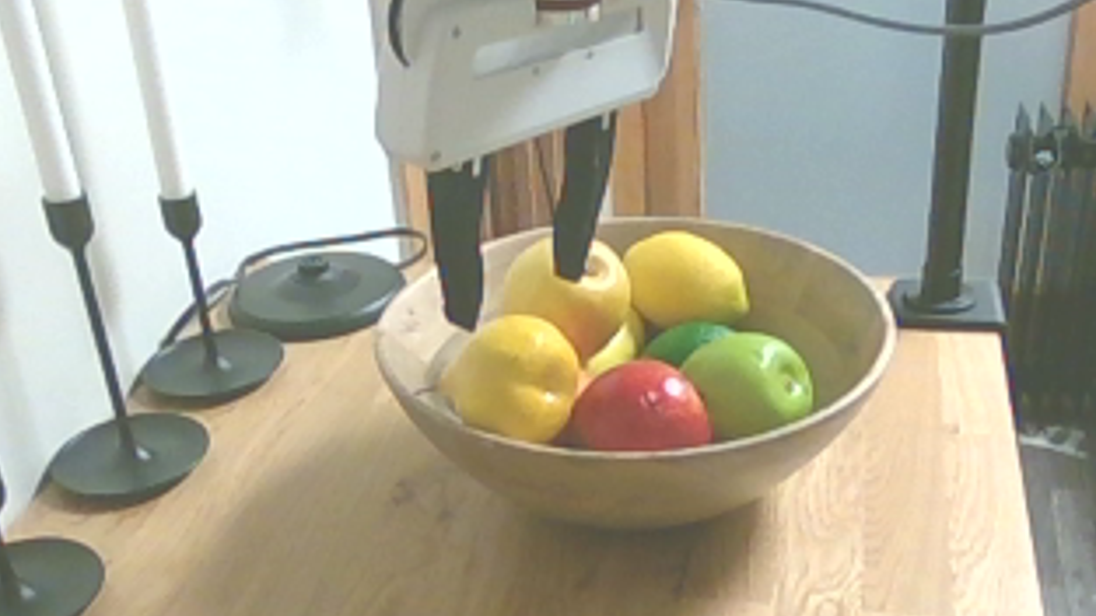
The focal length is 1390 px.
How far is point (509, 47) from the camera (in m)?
0.649
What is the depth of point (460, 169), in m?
0.661
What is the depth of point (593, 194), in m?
0.760
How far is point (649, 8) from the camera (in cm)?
72.6
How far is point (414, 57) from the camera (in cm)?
61.1
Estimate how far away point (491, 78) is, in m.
0.643
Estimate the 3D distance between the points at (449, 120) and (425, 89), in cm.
2.2
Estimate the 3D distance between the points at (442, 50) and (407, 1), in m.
0.025
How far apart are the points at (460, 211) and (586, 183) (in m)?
0.099
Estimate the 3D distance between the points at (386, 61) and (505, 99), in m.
0.064
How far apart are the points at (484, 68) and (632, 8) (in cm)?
12.0
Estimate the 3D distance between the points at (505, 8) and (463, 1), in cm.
2.9
